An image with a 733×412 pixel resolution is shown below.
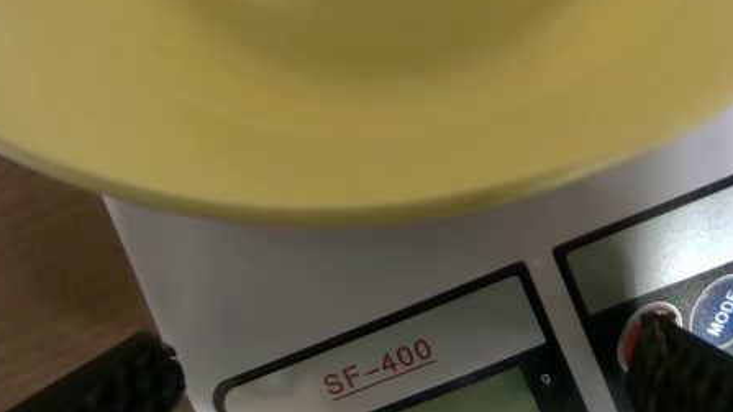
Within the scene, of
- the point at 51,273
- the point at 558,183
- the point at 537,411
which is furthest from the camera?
the point at 51,273

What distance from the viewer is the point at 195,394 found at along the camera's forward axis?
0.111 metres

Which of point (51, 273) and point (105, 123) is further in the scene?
point (51, 273)

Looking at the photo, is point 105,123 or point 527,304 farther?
point 527,304

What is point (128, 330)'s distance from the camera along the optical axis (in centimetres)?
13.7

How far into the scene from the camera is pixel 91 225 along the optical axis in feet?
0.447

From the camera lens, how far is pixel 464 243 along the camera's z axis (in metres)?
0.099

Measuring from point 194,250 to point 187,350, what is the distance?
0.067 feet

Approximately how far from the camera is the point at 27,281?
14.0cm

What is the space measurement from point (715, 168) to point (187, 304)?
10.3 cm

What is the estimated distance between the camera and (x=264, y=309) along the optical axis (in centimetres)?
10.6

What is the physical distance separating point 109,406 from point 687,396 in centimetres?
8.5

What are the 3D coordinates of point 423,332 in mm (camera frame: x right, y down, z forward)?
(11, 24, 103)

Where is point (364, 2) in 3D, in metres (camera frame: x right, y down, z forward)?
(0.000, -0.032, 0.083)

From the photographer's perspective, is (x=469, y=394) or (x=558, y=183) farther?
(x=469, y=394)

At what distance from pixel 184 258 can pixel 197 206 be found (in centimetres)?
7.0

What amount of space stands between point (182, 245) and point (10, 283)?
0.212 feet

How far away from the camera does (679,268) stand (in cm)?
9.6

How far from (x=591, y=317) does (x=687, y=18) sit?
0.066 meters

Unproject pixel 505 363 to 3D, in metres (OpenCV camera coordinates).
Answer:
(0.027, 0.030, 0.102)

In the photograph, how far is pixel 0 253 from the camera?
14.1 centimetres

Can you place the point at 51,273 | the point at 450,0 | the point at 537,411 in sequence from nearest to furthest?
the point at 450,0, the point at 537,411, the point at 51,273

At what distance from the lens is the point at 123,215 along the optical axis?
0.359 ft
